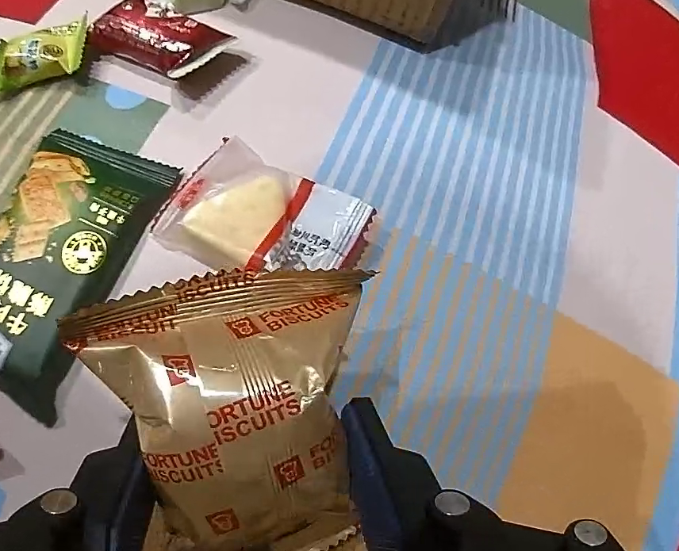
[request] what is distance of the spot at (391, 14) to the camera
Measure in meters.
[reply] Around 0.179 meters.
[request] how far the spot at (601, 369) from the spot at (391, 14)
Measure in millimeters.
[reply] About 160 millimeters apart.
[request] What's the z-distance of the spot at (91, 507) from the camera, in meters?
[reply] Around 0.070 meters.
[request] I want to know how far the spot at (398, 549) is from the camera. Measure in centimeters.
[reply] Around 7.2 centimeters.
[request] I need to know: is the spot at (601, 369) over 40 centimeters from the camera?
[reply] No.
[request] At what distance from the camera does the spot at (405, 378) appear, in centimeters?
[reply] 14.9 centimeters or so.
